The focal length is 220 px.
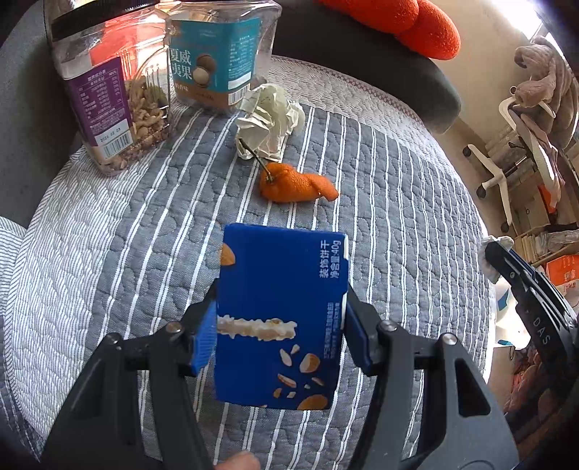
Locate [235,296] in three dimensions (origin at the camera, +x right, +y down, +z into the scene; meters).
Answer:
(-0.019, 0.029, 0.090)

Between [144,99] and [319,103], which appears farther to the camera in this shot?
[319,103]

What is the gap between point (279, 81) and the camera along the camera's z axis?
260 mm

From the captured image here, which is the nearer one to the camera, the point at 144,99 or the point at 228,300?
the point at 228,300

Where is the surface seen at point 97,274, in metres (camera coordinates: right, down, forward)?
(-0.144, 0.037, 0.130)

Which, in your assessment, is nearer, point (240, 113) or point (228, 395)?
point (228, 395)

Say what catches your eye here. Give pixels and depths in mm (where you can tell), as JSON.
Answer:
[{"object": "orange peel", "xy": [295, 186], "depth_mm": 175}, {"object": "blue snack box", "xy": [280, 315], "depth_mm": 88}, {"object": "teal-labelled jar", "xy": [217, 58], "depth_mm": 147}, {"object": "purple-labelled jar", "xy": [109, 90]}]

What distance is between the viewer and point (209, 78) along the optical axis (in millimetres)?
169

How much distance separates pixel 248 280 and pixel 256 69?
21.2cm

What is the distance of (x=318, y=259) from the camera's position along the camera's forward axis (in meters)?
0.091

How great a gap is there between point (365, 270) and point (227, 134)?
0.602 ft

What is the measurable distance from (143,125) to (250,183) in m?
0.116

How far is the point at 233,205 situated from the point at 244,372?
0.418ft

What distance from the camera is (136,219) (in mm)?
154

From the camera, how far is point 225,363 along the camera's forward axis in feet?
0.278

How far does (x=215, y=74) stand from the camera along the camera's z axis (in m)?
0.162

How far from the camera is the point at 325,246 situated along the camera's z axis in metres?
0.092

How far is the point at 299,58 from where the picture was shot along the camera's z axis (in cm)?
30.8
